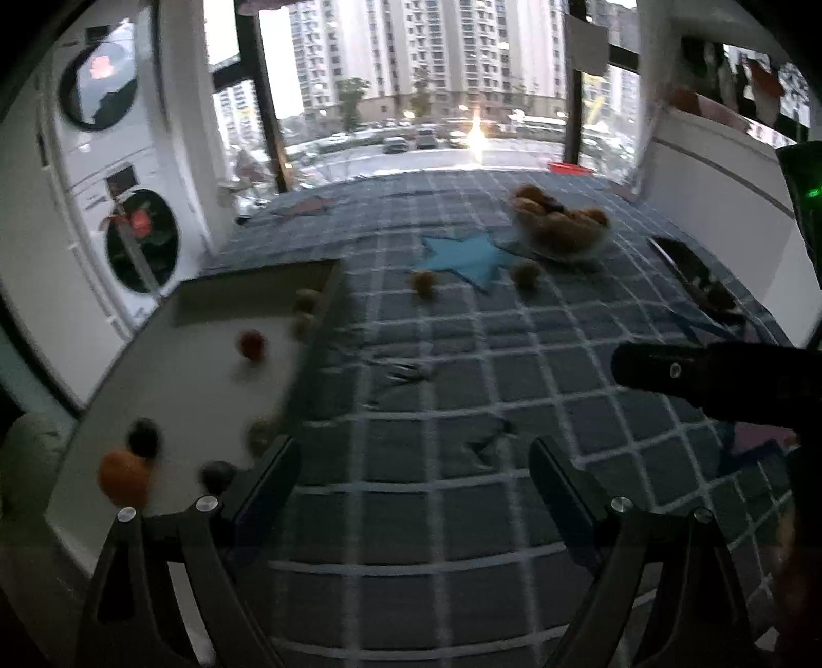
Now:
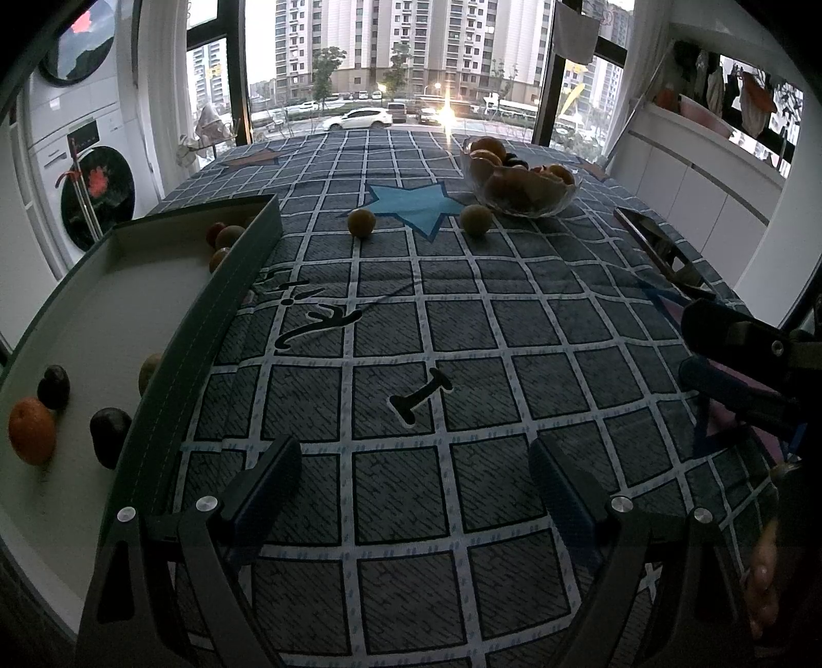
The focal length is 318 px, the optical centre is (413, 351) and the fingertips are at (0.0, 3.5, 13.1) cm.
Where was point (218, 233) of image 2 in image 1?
[294, 297]
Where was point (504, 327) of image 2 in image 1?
[555, 376]
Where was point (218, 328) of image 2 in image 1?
[306, 386]
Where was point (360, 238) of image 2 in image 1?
[424, 297]
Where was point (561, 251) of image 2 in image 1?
[601, 292]
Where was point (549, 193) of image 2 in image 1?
[588, 237]
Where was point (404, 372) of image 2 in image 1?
[475, 422]
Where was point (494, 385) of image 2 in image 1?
[549, 428]
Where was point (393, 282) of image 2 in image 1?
[458, 340]
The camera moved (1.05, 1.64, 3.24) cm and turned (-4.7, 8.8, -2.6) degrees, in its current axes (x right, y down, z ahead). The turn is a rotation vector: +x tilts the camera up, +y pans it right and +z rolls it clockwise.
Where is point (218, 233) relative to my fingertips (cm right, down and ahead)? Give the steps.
Same point in image 1: (294, 297)
Lens distortion: too large to triangulate
Depth ≈ 19.8 cm
Right of the camera ≈ -15.0 cm
Down from the camera ≈ -9.0 cm
Offset = (right, down, depth) - fingertips = (-15.0, -9.0, 19.8) - (0.0, 3.5, 13.1) = (-15.0, -12.5, 6.7) cm
If I closed now, would that point be between the fingertips? no
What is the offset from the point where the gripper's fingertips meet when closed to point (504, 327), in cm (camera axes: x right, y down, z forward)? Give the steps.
Same point in image 1: (555, 376)
Lens distortion: too large to triangulate
Depth ≈ 17.1 cm
Right of the camera = (x - centre x) · depth / focal length = (504 - 413) · 17.1 / 318 = 4.9 cm
Down from the camera = (y - centre y) · depth / focal length = (327 - 351) · 17.1 / 318 = -1.3 cm
Offset = (right, down, depth) - fingertips = (4.9, -1.3, 17.1) - (0.0, 3.5, 13.1) = (4.9, -4.8, 4.0) cm
If I closed now, would that point be between the fingertips? no
